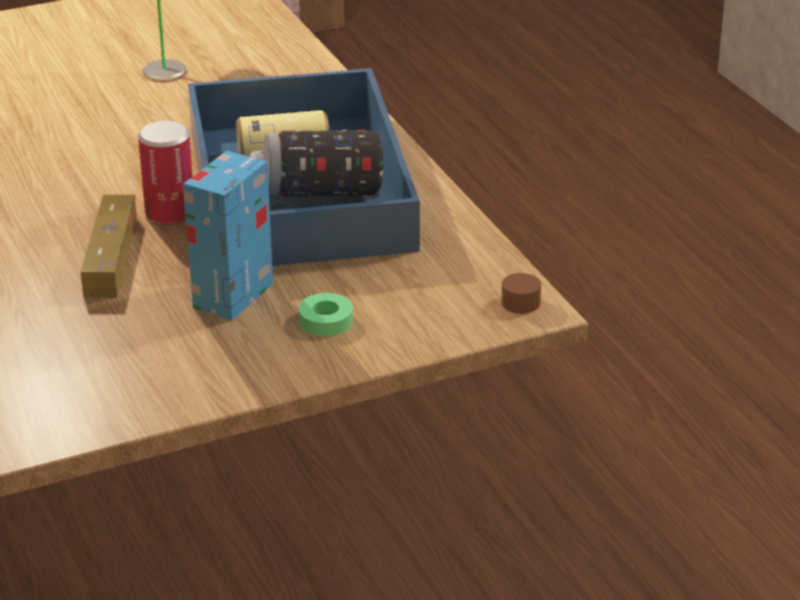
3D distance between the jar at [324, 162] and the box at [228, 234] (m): 0.2
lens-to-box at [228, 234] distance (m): 2.2
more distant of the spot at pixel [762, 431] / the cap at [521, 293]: spot at pixel [762, 431]
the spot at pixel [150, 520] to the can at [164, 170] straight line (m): 1.0
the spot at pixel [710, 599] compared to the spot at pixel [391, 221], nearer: spot at pixel [391, 221]
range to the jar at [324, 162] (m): 2.4
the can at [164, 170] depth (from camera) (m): 2.4
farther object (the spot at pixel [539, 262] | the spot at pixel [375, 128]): spot at pixel [539, 262]
